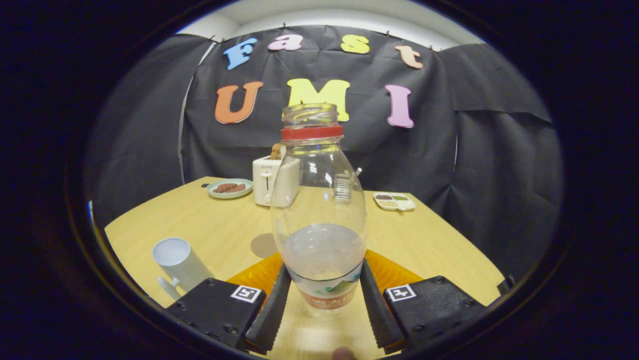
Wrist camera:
**Give the 3D distance separating the white toaster at (267,181) and the wooden table at (209,220).**
The distance is about 22.3 cm.

**If you stretched a string from the small divided dish at (394,201) straight to the round brown coaster at (262,245), how long would it be?**
Close to 45.1 cm.

**Report the depth value at the white toaster at (267,181).**
About 45.9 cm from the camera.

**If you measured from the camera, how much farther would the small divided dish at (394,201) be than the spot at (237,247)?**
The small divided dish at (394,201) is farther by 24.0 cm.

**How far apart, point to point, are the spot at (326,238) and the spot at (237,247)?**
Straight line: 31.3 cm.

**checking depth order, the round brown coaster at (262,245) or the spot at (406,233) nearer the camera?**
It's the round brown coaster at (262,245).

**Next, the distance between the spot at (289,250) and the spot at (273,75).**
Estimated: 104.6 cm.

**the depth at the wooden table at (209,220)?**
Estimated at 37.6 cm.

